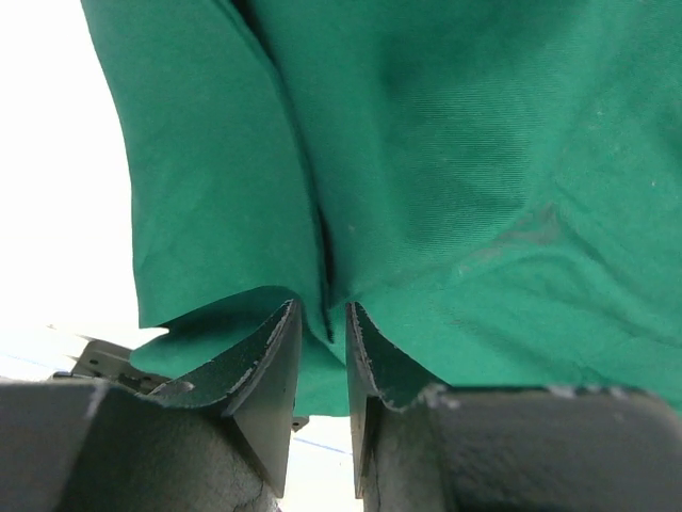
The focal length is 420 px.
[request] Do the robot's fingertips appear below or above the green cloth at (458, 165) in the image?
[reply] below
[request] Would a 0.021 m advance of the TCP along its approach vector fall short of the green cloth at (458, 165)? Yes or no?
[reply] yes
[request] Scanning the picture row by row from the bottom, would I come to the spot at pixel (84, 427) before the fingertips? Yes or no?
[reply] yes
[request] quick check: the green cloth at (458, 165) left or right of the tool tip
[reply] right
